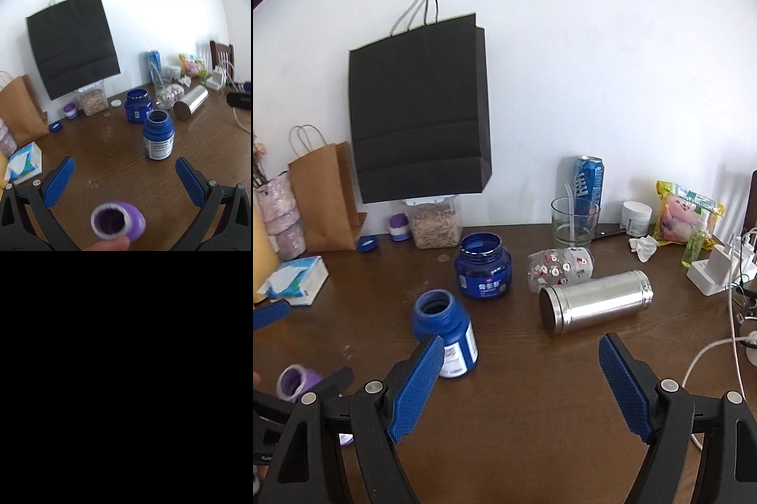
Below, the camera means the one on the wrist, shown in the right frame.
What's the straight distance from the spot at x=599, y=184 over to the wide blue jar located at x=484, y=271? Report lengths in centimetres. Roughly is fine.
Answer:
31 cm
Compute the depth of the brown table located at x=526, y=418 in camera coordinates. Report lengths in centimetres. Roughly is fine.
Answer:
22 cm
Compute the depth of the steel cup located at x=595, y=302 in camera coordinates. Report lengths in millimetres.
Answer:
297 mm
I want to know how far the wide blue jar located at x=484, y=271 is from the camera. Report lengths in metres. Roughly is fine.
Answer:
0.35 m
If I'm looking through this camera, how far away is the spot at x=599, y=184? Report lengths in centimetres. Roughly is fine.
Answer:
48 cm
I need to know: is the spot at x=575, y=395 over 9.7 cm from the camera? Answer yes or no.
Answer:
Yes
